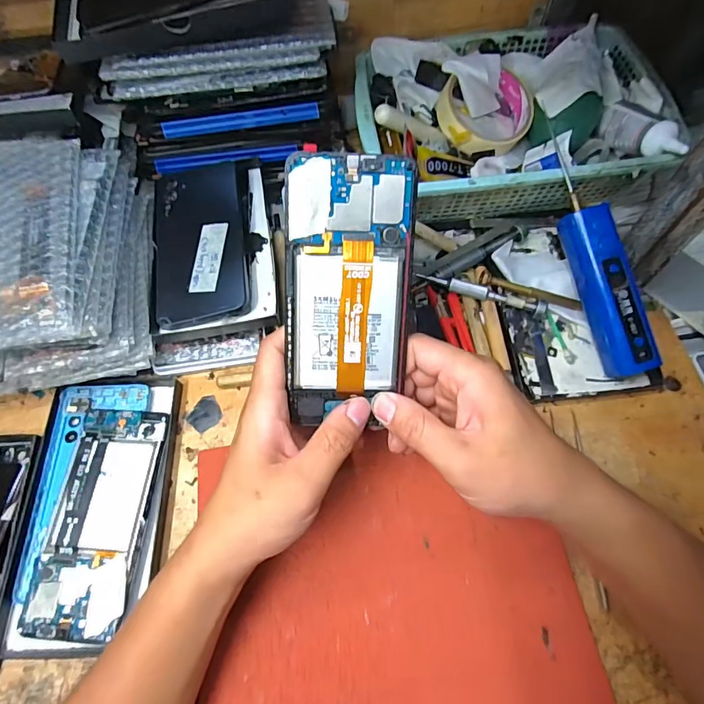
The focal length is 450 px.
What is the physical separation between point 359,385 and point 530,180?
0.23 m

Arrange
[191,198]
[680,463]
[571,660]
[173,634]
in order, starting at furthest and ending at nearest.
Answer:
[191,198], [680,463], [571,660], [173,634]

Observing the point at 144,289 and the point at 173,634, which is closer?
the point at 173,634

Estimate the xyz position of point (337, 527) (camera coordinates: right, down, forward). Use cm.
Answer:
(-1.1, 12.6, 33.5)

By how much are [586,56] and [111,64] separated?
41.6 centimetres

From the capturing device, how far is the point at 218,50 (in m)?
0.34

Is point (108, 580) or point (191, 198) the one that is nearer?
point (108, 580)

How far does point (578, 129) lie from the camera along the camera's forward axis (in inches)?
16.16

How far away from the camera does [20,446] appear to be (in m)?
0.37

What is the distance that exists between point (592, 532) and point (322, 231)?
216 mm

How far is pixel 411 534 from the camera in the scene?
330 mm

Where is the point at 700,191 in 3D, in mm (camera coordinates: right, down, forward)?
(228, -106, 299)

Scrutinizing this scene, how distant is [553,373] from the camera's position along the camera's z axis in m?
0.38

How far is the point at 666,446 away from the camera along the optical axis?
0.35 meters

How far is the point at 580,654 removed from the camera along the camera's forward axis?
0.976 feet

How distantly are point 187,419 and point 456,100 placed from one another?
379 mm

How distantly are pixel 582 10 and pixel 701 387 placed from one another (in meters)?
0.69

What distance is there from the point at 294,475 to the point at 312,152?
177 millimetres

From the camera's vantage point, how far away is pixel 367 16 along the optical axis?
1.338ft

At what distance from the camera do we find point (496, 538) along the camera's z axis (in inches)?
12.92

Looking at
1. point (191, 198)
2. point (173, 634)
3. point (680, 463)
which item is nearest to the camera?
point (173, 634)

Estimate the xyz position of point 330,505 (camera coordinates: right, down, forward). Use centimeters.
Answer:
(-1.6, 11.3, 34.2)

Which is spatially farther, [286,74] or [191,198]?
[191,198]
